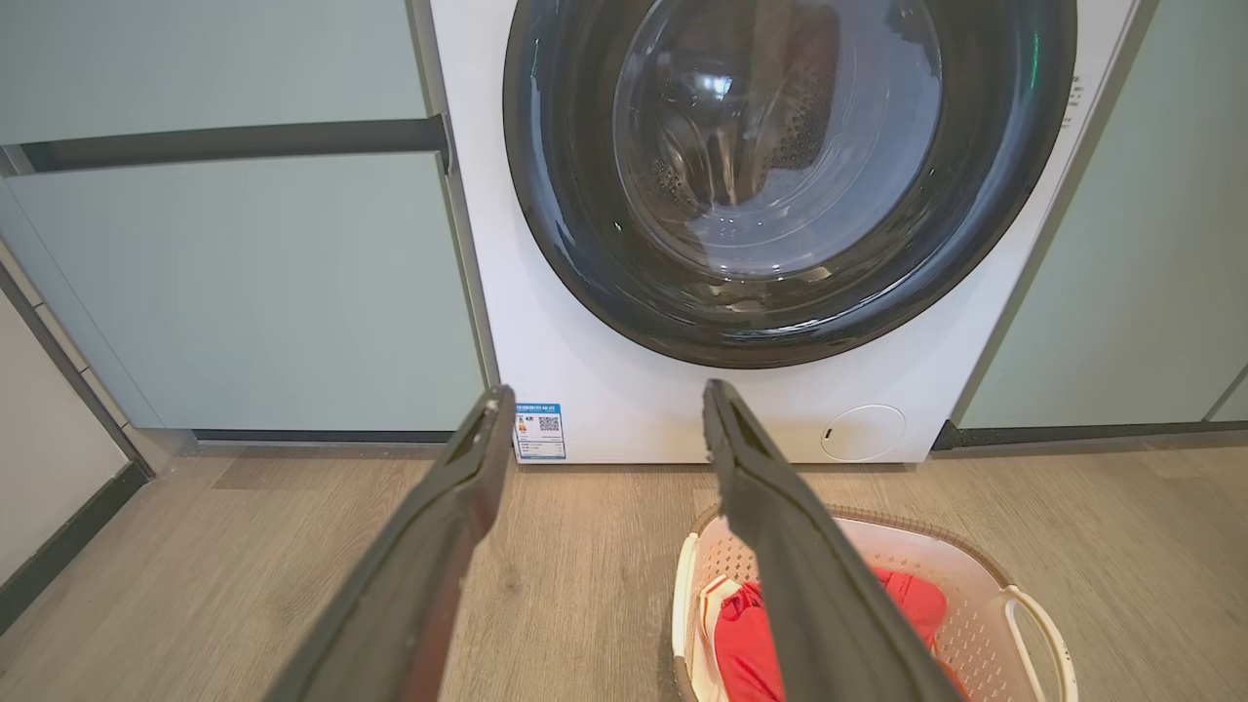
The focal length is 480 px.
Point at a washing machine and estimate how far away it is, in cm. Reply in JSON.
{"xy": [760, 172], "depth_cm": 48.1}
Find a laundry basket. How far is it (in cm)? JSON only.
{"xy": [899, 544], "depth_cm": 47.2}
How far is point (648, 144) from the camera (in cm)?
46.7
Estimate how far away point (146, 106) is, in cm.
44.0
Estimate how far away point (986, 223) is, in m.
0.443
